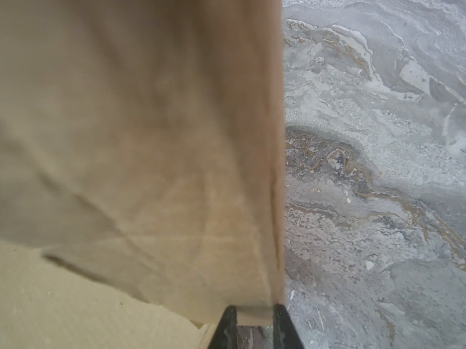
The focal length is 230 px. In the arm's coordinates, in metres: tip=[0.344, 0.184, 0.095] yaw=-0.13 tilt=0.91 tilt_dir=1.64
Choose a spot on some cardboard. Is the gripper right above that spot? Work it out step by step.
Cardboard: at (46, 333)
Where the gripper would land: (280, 308)
Error right in the picture ≈ -0.185 m
Error up in the picture ≈ -0.017 m
Picture right, in the arm's axes = (cos(yaw), sin(yaw)) = (cos(-0.13), sin(-0.13)) = (0.992, -0.130)
Picture up, in the arm's axes = (-sin(yaw), cos(yaw)) = (0.130, 0.992)
Move = error right * picture right + error up * picture up = -0.185 * (0.992, -0.130) + (-0.017) * (0.130, 0.992) = (-0.186, 0.007) m
Target = tip + move = (0.344, 0.184) + (-0.186, 0.007) = (0.158, 0.191) m
Distance to move = sqrt((-0.186)^2 + 0.007^2) = 0.186 m
Lined up (within 0.02 m)? 0.186 >= 0.02, so no
